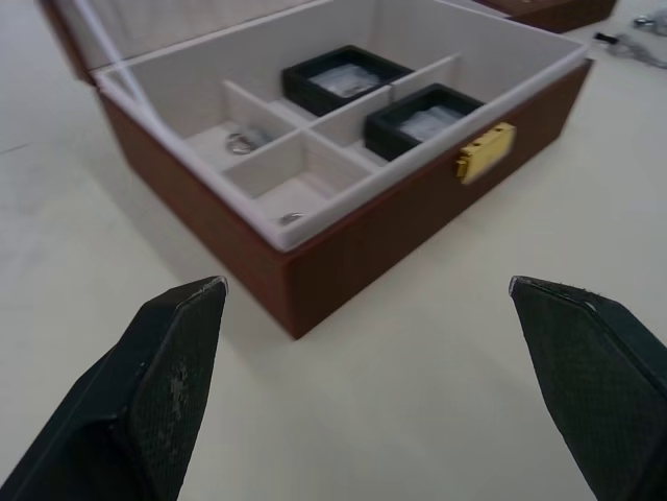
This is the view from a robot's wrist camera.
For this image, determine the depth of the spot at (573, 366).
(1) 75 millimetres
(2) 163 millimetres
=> 1
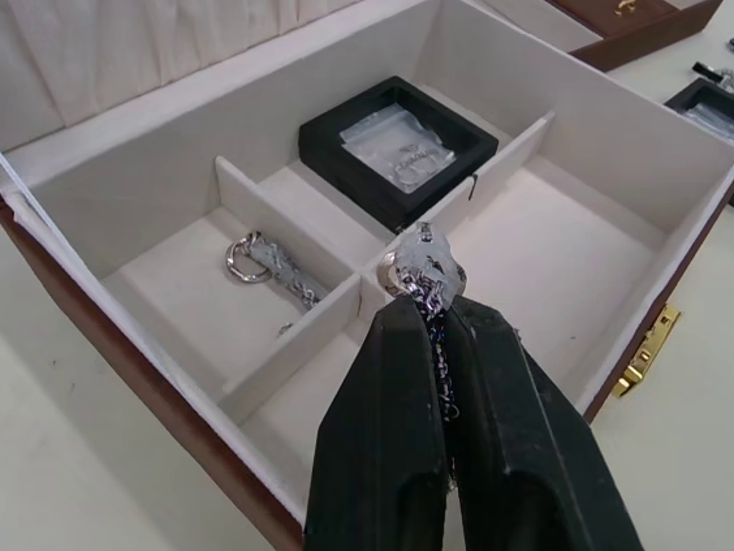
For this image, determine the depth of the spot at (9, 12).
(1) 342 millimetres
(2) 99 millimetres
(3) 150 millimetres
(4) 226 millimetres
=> 3
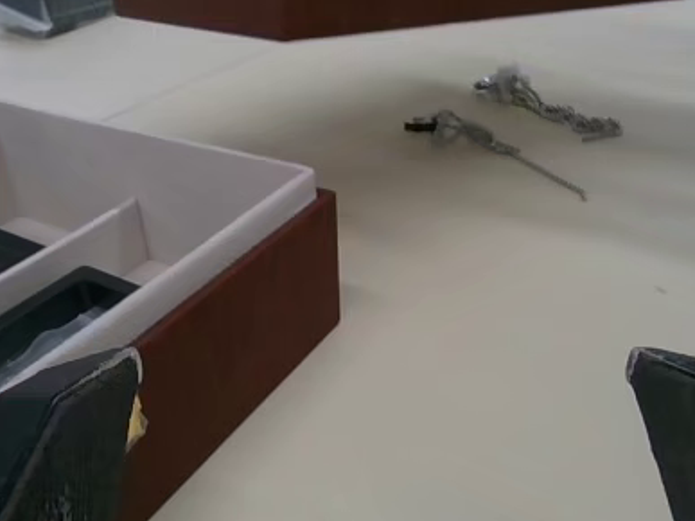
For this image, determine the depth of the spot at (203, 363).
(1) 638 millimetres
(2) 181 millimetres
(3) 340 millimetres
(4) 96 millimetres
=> 2
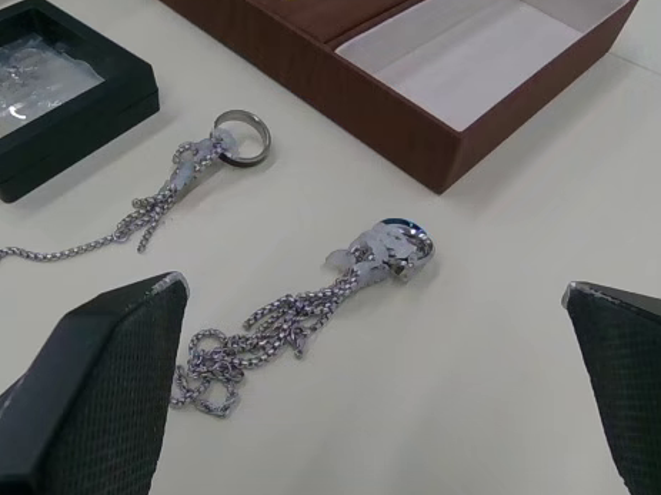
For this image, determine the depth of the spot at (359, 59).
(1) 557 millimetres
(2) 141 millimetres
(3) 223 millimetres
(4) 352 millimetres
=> 3
